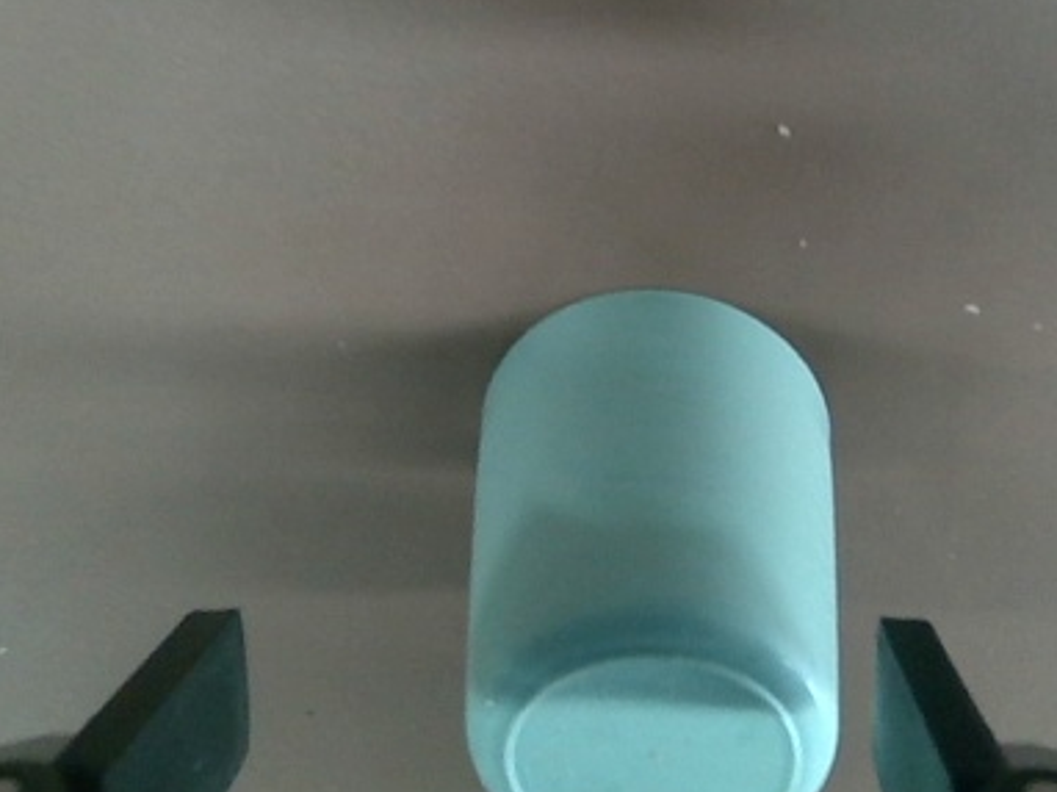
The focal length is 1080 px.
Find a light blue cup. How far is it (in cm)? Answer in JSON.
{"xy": [651, 699], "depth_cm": 14.7}
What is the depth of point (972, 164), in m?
0.204
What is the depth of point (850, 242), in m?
0.211
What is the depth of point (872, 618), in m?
0.250
